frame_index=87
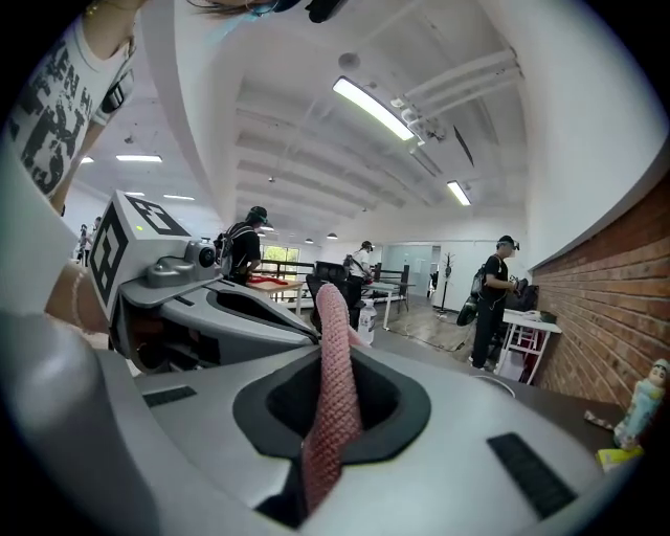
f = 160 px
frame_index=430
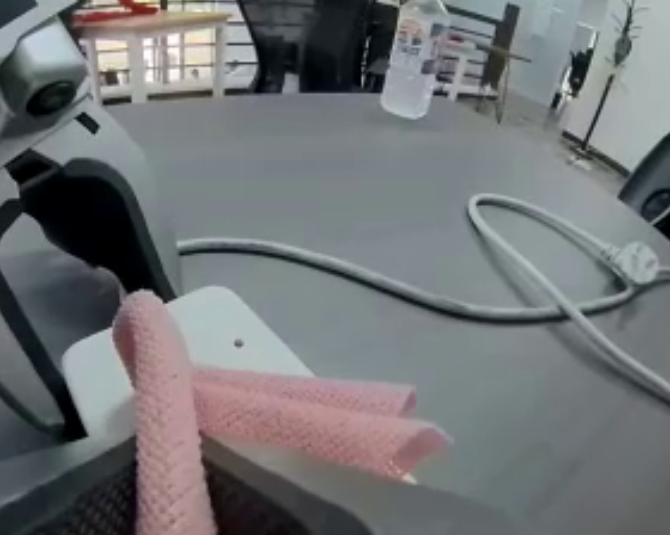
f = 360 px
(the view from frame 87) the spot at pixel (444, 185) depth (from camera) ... 11.6 feet
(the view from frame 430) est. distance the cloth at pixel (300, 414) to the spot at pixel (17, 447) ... 0.4 feet
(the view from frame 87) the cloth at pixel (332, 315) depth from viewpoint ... 0.3 feet
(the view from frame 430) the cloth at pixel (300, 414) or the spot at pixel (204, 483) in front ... the spot at pixel (204, 483)
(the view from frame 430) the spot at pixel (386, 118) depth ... 1.8 feet
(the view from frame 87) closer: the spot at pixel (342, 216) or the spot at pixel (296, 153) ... the spot at pixel (296, 153)
